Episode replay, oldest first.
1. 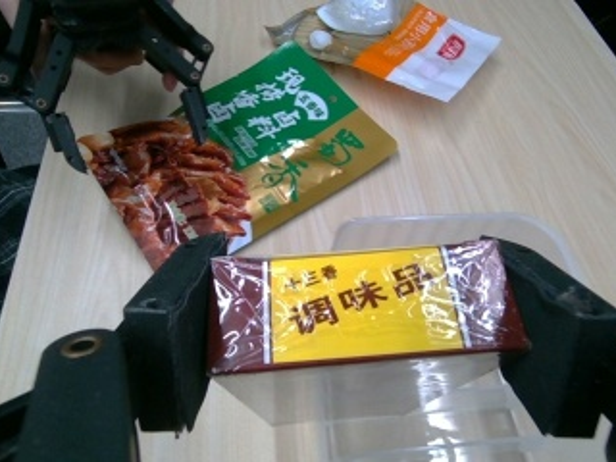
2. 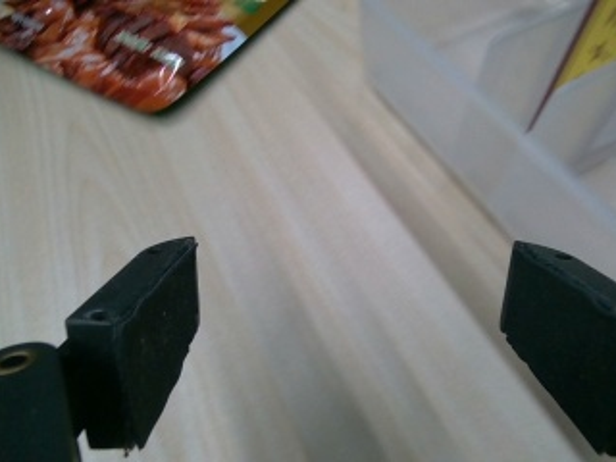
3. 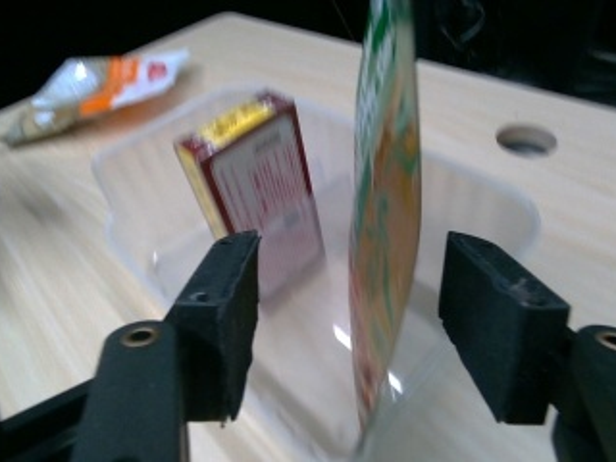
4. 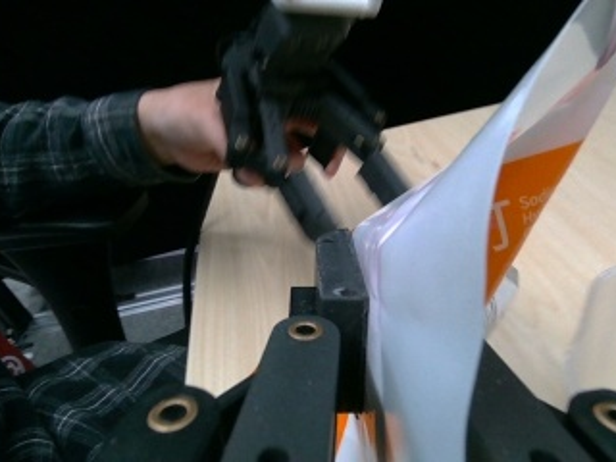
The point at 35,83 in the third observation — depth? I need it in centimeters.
86.2
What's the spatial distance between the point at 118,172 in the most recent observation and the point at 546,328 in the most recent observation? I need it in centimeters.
33.7
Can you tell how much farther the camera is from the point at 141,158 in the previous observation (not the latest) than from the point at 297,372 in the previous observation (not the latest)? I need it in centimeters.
4.0
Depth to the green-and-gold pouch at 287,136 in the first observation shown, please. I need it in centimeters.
37.4
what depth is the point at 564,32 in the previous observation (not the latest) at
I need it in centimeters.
137.1
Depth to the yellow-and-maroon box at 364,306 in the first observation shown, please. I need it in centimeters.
7.4
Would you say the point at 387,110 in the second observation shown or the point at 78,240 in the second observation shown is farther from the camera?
point at 387,110 in the second observation shown
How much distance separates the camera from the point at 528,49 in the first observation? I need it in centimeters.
48.0
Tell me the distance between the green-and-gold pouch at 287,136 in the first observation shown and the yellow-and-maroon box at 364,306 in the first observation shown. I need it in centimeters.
31.7
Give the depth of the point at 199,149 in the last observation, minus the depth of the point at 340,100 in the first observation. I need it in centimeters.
-8.2
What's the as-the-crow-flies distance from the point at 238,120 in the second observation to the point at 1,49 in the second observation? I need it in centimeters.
16.5
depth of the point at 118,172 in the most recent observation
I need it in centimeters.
34.2
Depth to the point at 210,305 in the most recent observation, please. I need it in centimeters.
34.0
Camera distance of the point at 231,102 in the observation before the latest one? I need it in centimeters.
30.9
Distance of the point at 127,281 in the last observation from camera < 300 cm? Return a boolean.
true
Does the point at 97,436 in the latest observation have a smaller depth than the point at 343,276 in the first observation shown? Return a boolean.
false
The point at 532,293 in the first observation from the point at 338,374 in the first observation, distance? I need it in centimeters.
3.8
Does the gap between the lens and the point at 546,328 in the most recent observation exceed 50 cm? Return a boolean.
false
